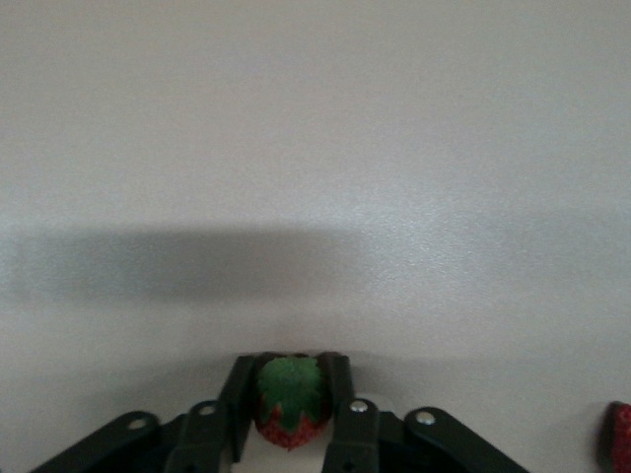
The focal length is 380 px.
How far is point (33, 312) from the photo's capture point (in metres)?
0.152

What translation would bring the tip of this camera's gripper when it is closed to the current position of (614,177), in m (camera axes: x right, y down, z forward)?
(0.140, -0.086, 0.000)

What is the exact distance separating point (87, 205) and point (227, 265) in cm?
6.2

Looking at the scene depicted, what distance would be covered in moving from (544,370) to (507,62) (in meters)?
0.133

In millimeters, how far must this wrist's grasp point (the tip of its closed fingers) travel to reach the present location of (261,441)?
29

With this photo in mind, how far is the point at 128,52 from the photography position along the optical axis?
6.11 inches

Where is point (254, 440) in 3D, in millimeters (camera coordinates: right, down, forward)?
(-26, 84, 157)

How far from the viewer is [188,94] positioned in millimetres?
156

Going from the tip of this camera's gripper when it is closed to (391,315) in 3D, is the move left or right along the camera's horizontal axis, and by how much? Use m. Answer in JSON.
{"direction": "right", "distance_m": 0.042}

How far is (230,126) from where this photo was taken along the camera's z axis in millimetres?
157

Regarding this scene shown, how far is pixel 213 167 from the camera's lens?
0.513ft

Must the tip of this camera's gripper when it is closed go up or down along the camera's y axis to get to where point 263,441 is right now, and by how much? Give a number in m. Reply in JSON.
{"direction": "down", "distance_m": 0.025}

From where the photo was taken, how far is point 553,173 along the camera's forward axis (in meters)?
0.163

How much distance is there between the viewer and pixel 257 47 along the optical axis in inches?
6.20

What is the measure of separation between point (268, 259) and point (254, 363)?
0.042m

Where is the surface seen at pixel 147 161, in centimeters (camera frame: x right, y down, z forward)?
(-7.0, -3.1, 15.5)

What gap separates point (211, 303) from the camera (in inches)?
6.13

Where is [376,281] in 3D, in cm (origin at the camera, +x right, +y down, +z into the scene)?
(2.4, 1.8, 15.9)

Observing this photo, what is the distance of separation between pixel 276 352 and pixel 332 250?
0.048m

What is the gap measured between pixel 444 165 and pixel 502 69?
4.9 centimetres

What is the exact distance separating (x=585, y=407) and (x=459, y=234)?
0.093 metres

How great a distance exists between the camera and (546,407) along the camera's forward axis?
0.532 feet
